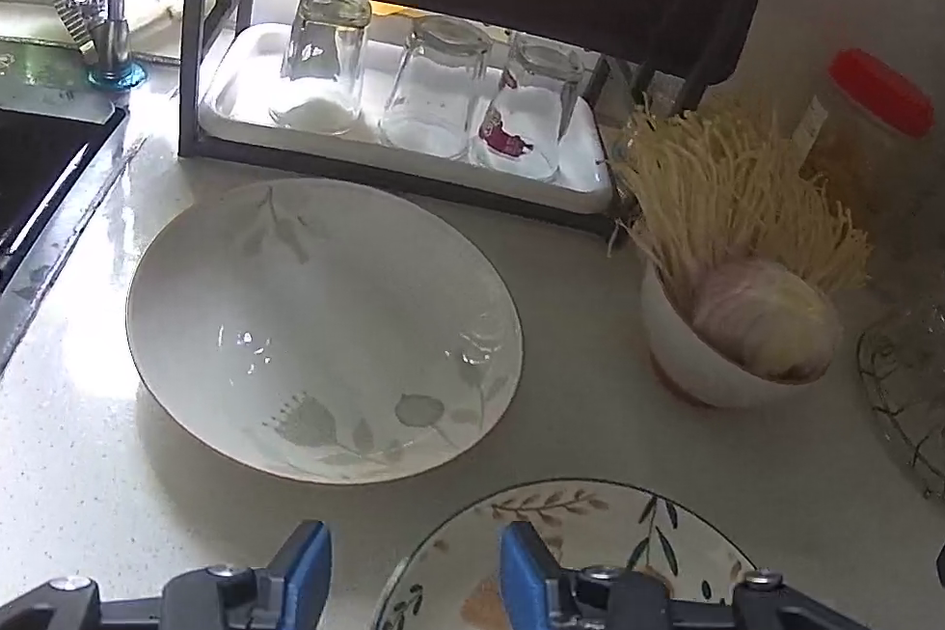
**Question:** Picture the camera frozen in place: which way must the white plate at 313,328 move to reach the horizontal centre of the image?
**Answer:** Right

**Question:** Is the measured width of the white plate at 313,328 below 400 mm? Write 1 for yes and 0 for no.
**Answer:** 1

